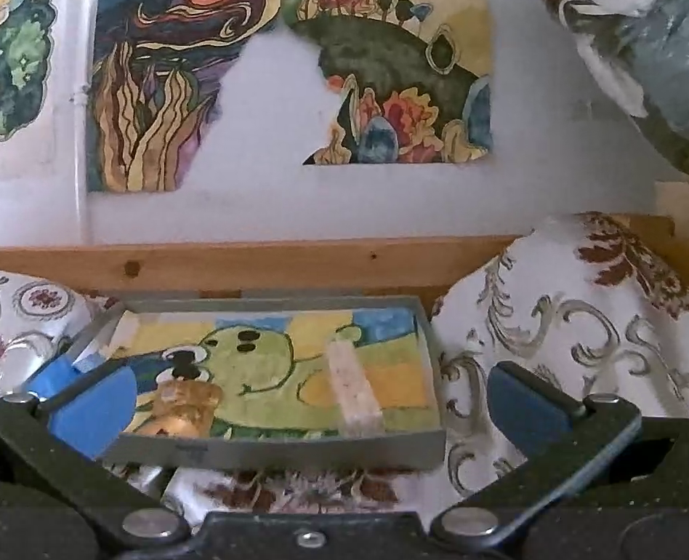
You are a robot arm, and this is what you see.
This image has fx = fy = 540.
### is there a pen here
no

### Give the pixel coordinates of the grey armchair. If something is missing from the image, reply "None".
None

### Please tell me the depth of the pale snack bar as seen from the camera. Give it in inches. Reply in plain English. If something is missing from the image, reply "None".
16.8 inches or so.

### Which is farther from the spot the photo was taken from, the spot at pixel (509, 86) or the gold-wrapped snack? Reply in plain English. If something is missing from the image, reply "None".
The spot at pixel (509, 86) is farther.

